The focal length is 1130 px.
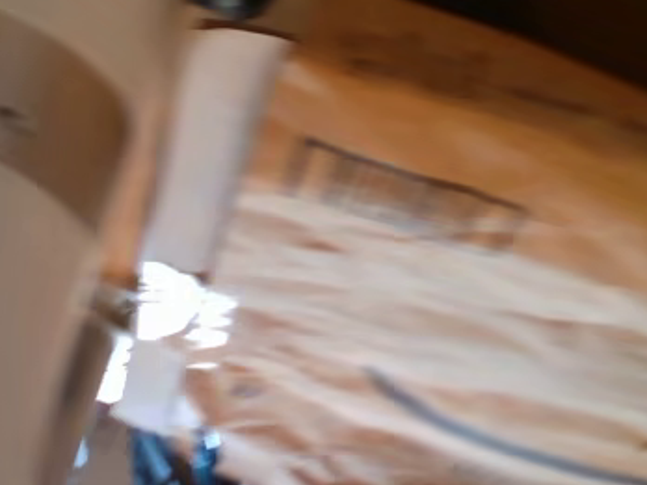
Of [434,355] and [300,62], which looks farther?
[434,355]

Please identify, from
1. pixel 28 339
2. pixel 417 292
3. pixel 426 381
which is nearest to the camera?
pixel 28 339

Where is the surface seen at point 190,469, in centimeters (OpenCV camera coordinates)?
(-26.8, 45.6, 229.4)

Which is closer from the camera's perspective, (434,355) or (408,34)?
(408,34)

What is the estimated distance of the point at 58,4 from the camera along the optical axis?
307 millimetres

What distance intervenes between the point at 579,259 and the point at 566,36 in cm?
9.9

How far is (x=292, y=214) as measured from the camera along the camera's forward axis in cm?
43.3

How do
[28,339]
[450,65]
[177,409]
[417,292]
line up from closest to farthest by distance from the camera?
1. [28,339]
2. [450,65]
3. [417,292]
4. [177,409]

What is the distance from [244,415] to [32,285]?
17.31 inches

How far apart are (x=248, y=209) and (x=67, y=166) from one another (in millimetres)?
143

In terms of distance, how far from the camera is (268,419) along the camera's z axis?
2.325 feet

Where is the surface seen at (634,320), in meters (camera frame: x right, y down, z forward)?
(0.112, 0.028, 0.416)

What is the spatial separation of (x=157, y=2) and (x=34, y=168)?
0.242 feet

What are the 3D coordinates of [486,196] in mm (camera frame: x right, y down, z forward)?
(55, -16, 388)

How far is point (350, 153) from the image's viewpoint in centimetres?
39.4

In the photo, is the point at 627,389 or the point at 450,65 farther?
the point at 627,389

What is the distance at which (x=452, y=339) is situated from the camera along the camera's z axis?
0.541m

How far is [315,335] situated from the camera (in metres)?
0.579

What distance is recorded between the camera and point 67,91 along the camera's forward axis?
0.994 feet

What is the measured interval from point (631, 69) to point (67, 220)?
9.80 inches

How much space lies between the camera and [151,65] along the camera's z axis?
13.18 inches

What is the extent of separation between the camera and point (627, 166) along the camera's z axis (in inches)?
13.67
